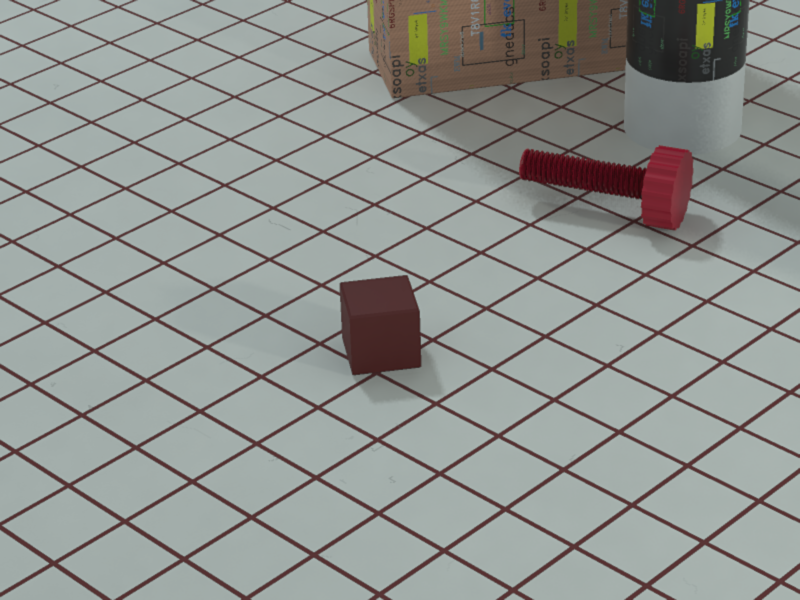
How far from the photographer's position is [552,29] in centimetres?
114.9

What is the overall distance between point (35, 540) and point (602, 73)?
0.470 m

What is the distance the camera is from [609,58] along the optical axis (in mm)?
1165

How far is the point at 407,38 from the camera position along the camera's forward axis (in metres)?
1.134

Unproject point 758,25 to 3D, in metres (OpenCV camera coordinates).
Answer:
(0.201, -0.154, 1.217)

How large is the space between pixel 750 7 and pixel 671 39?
0.648 feet

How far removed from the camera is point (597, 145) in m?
1.099

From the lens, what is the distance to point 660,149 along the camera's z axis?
101.2 cm

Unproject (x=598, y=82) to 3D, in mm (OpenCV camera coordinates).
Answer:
(106, -117, 1161)

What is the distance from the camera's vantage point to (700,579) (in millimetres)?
803

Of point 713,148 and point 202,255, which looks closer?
point 202,255

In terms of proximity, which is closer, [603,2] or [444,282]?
[444,282]

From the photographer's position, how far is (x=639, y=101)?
3.563ft

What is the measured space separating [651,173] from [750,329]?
9.8cm

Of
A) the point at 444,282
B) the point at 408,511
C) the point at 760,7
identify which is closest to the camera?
the point at 408,511

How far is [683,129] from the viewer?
3.545 ft

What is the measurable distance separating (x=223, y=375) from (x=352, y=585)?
0.155 m
